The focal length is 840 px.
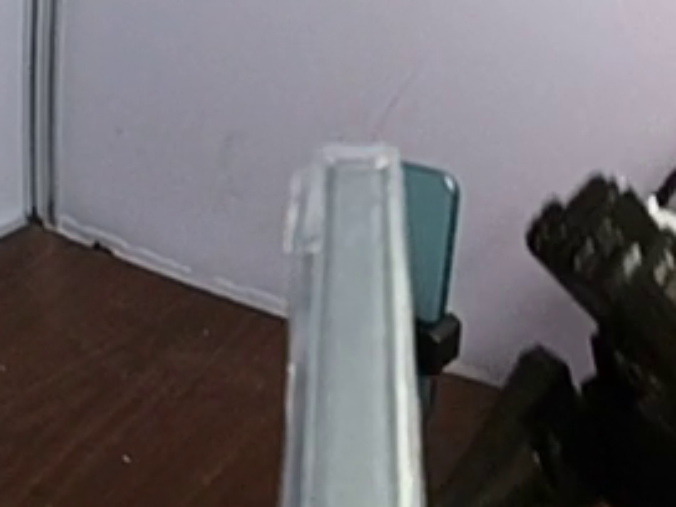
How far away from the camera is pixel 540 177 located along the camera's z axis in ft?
2.370

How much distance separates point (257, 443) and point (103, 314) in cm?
22.1

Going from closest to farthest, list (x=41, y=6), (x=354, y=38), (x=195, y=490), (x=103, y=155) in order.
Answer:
(x=195, y=490)
(x=354, y=38)
(x=41, y=6)
(x=103, y=155)

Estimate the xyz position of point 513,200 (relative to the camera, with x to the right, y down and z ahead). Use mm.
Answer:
(157, -47, 740)

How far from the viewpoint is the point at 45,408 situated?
24.99 inches

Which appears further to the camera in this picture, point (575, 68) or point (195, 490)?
point (575, 68)

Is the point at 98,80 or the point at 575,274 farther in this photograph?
the point at 98,80

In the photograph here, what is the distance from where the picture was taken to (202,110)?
837 millimetres

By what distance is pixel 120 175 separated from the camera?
2.993 feet

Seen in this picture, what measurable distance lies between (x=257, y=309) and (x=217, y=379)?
0.401 feet

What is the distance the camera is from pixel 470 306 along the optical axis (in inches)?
30.66

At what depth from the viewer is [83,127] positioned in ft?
2.987

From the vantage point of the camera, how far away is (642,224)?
0.178 m

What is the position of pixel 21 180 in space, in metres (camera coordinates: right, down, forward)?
(-0.367, -0.079, 0.919)

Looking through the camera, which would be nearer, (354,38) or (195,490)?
(195,490)

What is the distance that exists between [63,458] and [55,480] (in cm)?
2.5

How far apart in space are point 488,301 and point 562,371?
1.684 feet

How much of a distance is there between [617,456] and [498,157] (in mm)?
500

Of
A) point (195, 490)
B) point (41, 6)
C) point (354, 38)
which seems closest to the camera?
point (195, 490)

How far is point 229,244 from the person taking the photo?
886 millimetres

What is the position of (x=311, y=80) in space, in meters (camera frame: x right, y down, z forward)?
(-0.025, -0.163, 0.776)

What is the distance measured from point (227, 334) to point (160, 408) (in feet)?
0.413

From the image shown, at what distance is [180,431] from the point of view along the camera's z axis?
0.638 metres
